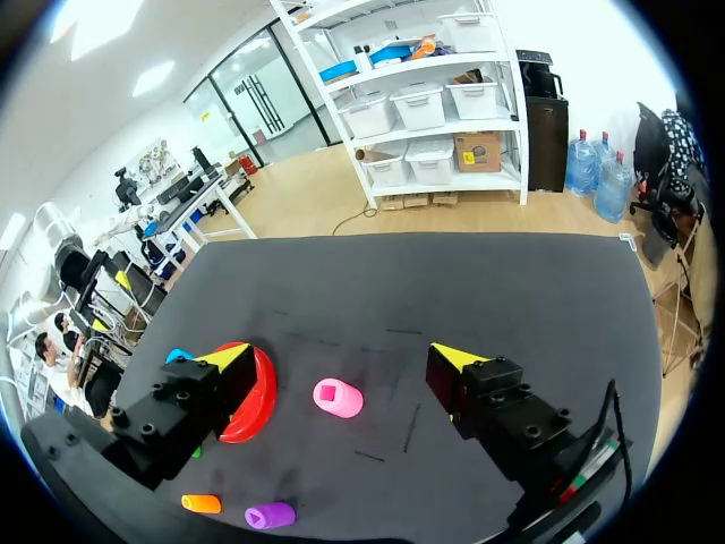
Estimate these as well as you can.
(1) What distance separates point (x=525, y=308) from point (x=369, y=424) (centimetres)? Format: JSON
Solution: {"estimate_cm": 23.5}
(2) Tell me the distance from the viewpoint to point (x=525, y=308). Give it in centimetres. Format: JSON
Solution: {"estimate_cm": 23.9}
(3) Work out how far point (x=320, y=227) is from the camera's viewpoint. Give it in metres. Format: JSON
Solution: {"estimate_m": 1.859}
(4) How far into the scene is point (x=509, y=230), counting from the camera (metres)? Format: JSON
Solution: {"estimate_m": 1.136}
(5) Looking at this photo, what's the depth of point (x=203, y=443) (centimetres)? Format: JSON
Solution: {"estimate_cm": 4.8}
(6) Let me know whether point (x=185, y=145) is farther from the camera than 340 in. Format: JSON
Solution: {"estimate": false}
